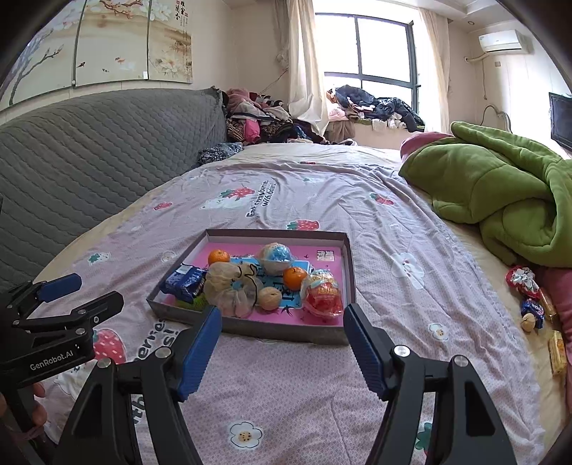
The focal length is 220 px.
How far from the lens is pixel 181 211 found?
24.00 inches

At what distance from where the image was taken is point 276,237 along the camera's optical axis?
1.454 feet

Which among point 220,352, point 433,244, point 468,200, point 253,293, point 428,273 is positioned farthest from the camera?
point 468,200

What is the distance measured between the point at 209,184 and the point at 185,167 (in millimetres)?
556

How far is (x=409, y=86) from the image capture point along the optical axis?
223.6 cm

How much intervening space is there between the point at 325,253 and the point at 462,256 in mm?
310

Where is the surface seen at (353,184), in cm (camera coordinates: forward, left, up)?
(69.0, -23.3, 22.3)

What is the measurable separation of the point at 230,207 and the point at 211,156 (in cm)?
88.3

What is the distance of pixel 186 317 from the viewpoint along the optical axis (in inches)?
10.84

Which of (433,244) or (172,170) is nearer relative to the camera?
(433,244)

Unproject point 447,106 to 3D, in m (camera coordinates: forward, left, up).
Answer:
(1.678, -1.995, 1.757)

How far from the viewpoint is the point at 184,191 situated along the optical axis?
2.463 ft

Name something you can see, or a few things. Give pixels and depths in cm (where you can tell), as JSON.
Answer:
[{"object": "walnut", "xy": [528, 323]}, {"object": "crumpled green blanket", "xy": [508, 193]}, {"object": "shallow box", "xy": [268, 329], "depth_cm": 25.2}, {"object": "mesh pouch", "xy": [229, 286]}, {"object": "blue snack packet", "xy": [184, 283], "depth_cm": 29.9}]

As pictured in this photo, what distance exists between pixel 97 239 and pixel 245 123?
5.339 feet

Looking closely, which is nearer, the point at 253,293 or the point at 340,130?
the point at 253,293

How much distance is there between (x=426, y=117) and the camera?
214.8 centimetres

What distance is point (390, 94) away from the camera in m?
2.41

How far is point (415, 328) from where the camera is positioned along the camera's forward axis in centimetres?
24.6
